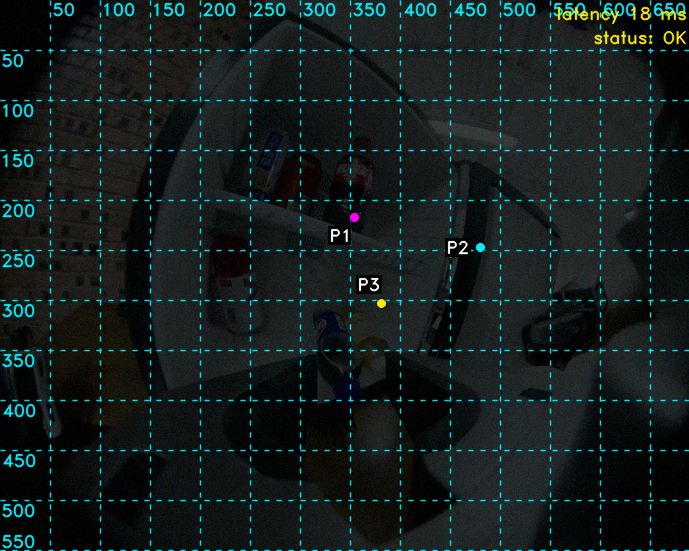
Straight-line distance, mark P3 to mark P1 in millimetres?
240 mm.
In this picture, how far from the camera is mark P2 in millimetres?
252 mm.
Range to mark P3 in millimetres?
393 mm.
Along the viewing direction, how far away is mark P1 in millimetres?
224 mm.
